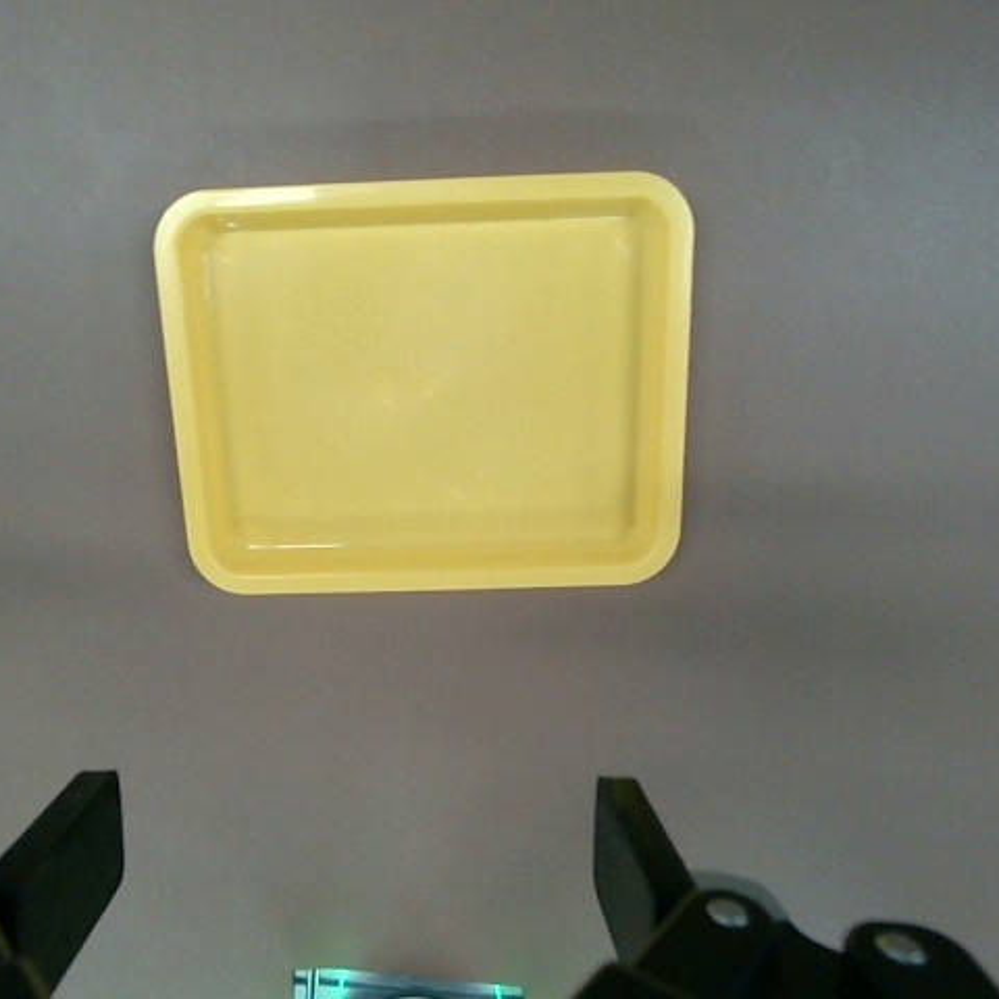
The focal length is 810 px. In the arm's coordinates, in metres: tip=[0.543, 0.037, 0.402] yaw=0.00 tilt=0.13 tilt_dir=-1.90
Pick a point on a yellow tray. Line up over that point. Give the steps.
Yellow tray: pixel (427, 373)
Spot straight below the gripper: (423, 452)
Gap right in the image ≈ 0.003 m
Gap up in the image ≈ 0.054 m
Image right, in the arm's axes = (cos(yaw), sin(yaw)) = (cos(0.00), sin(0.00)) = (1.000, 0.000)
Image up, in the arm's axes = (-sin(yaw), cos(yaw)) = (0.000, 1.000)
Move = gap right × image right + gap up × image up = 0.003 × (1.000, 0.000) + 0.054 × (0.000, 1.000) = (0.003, 0.054) m
Goal = tip + move = (0.543, 0.037) + (0.003, 0.054) = (0.546, 0.091) m
Length of the move = √(0.003² + 0.054²) = 0.054 m
Already lined up (within 0.02 m)? 0.054 ≥ 0.02, so no
